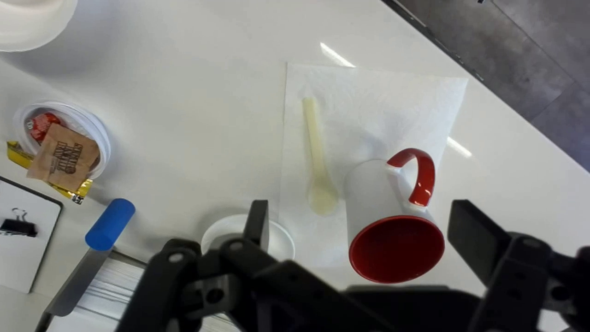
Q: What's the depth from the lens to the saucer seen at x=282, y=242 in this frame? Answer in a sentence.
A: Measured from the camera, the saucer seen at x=282, y=242 is 43.2 cm away.
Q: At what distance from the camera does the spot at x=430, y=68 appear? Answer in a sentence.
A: Looking through the camera, the spot at x=430, y=68 is about 32.9 cm away.
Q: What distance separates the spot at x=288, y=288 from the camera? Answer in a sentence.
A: Looking through the camera, the spot at x=288, y=288 is about 8.7 cm away.
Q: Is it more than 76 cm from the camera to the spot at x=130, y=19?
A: no
